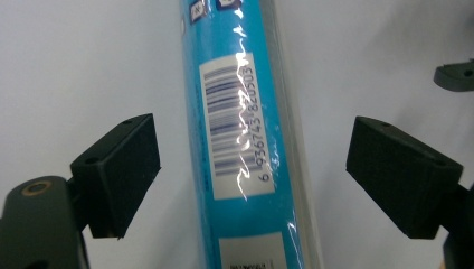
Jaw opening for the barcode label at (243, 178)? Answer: about 2.4 centimeters
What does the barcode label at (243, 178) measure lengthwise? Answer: about 6.0 centimeters
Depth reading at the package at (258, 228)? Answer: about 9.4 centimeters
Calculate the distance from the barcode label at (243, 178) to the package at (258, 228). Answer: about 2.0 centimeters
